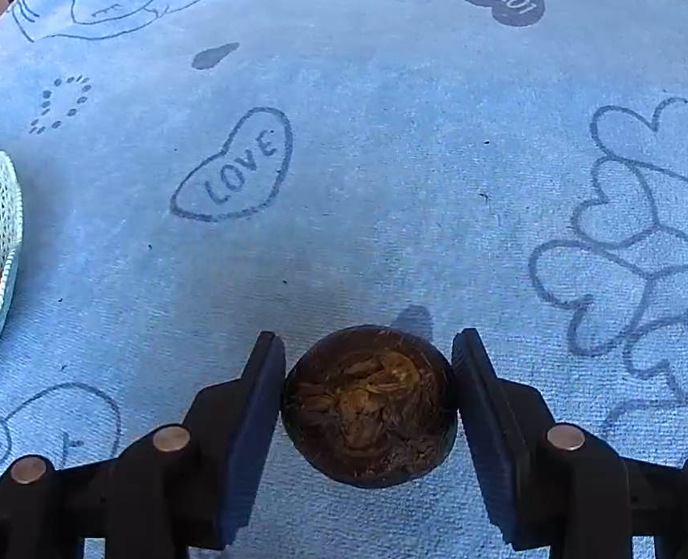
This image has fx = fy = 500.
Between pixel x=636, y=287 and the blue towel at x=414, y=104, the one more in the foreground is pixel x=636, y=287.
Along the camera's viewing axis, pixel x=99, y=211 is 24.5 cm out.
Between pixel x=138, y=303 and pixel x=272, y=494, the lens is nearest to pixel x=272, y=494.
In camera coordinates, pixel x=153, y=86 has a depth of 30.6 cm.
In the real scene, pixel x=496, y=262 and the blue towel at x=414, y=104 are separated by 10.6 cm, point to point.
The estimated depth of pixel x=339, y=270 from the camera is 20.1 cm.
